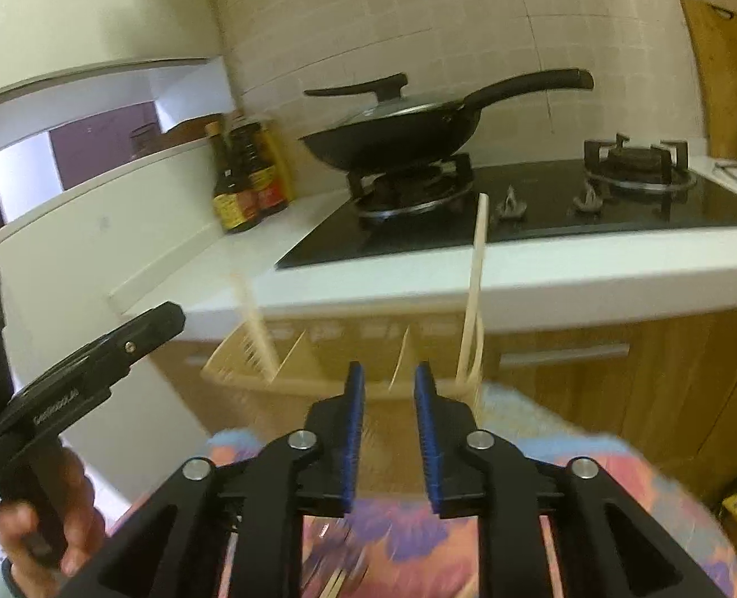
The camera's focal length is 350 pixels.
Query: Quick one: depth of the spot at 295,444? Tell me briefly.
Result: Depth: 7.5 centimeters.
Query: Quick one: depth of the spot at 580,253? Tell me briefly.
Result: Depth: 29.0 centimeters.
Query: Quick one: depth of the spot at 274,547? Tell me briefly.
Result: Depth: 4.7 centimeters.
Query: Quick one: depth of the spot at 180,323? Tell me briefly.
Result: Depth: 17.4 centimeters.
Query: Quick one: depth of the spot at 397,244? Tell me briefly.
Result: Depth: 41.5 centimeters.
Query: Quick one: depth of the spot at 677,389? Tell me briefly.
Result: Depth: 30.0 centimeters.
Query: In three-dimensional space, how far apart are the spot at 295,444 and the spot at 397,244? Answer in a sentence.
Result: I get 35.8 centimeters.
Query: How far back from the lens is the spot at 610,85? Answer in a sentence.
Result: It's about 55.1 centimeters away.
